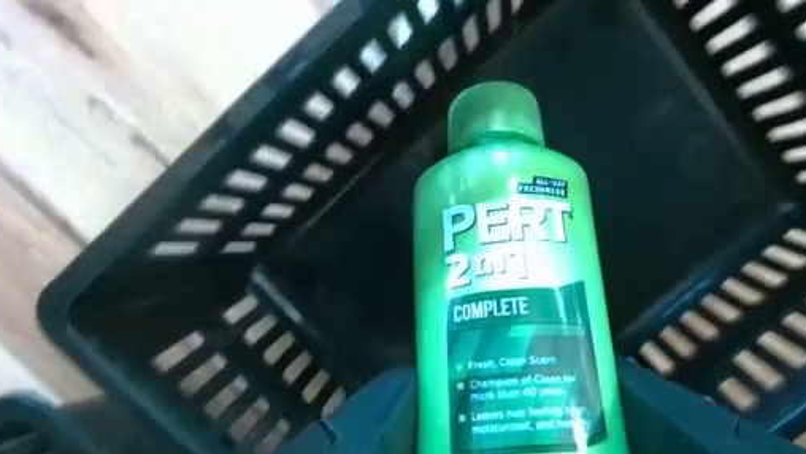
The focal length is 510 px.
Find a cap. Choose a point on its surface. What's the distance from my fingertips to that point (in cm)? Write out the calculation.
Where the fingertips would meet: pixel (519, 372), depth ≈ 10.9 cm
Cap: pixel (494, 108), depth ≈ 10.7 cm
Forward = object depth - fingertip depth = 10.7 - 10.9 = -0.2 cm
Right of the fingertips ≈ -0.5 cm
Down from the fingertips ≈ -5.5 cm
Distance = √(forward² + right² + down²) = √((-0.2)² + (-0.5)² + (-5.5)²) = 5.5 cm
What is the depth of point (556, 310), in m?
0.09
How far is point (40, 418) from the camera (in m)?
0.10
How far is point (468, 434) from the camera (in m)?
0.08
